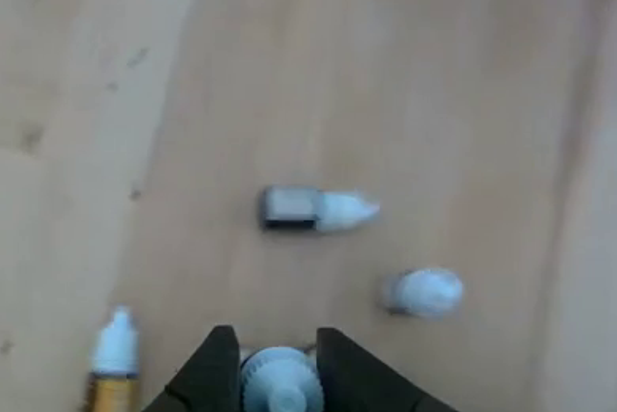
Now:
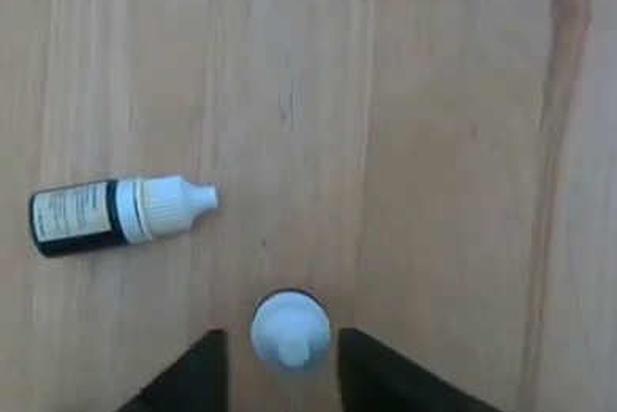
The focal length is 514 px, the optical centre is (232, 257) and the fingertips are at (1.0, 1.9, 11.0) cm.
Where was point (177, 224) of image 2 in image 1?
[350, 224]
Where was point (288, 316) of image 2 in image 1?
[436, 282]
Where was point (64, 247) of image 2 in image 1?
[278, 225]
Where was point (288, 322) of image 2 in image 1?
[436, 285]
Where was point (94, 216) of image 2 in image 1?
[304, 209]
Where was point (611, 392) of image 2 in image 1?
[576, 376]
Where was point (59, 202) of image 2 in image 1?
[286, 196]
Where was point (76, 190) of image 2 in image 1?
[298, 191]
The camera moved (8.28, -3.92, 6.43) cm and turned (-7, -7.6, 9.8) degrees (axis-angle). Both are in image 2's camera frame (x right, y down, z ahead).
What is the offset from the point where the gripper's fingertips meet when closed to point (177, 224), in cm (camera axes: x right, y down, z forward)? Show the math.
Same point in image 1: (350, 224)
Lens distortion: small
Corrected for the turn = (350, 224) rotated by (7, 7.6, -9.8) degrees = (414, 131)
Parallax in x = 414 - 177 = 237 px
Pixels from centre = 414 - 232 = 182 px
Depth = (focal length * move right - pixels from centre * move ahead) / parallax = (514 * 8.28 - 182 * 6.43) / 237 = (4255.92 - 1170.26) / 237 = 3085.66 / 237 = 13.0 cm
Right of the camera = (x - centre x) * depth / focal length = (177 - 232) * 13.0 / 514 = -1.4 cm
Down from the camera = (y - centre y) * depth / focal length = (224 - 257) * 13.0 / 514 = -0.8 cm
From the fingertips = (right, down, depth) - fingertips = (-1.4, -0.8, 13.0) - (1.0, 1.9, 11.0) = (-2.4, -2.7, 2.0) cm
Between the fingers? no
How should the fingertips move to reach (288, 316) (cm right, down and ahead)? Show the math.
Same point in image 1: (436, 282)
Lens distortion: small
Corrected for the turn = (436, 282) rotated by (7, 7.6, -9.8) degrees = (517, 175)
Parallax in x = 517 - 288 = 229 px
Pixels from centre = 517 - 232 = 285 px
Depth = (focal length * move right - pixels from centre * move ahead) / parallax = (514 * 8.28 - 285 * 6.43) / 229 = (4255.92 - 1832.55) / 229 = 2423.37 / 229 = 10.6 cm
Right of the camera = (x - centre x) * depth / focal length = (288 - 232) * 10.6 / 514 = 1.2 cm
Down from the camera = (y - centre y) * depth / focal length = (316 - 257) * 10.6 / 514 = 1.2 cm
From the fingertips = (right, down, depth) - fingertips = (1.2, 1.2, 10.6) - (1.0, 1.9, 11.0) = (0.2, -0.7, -0.4) cm
Between the fingers? yes
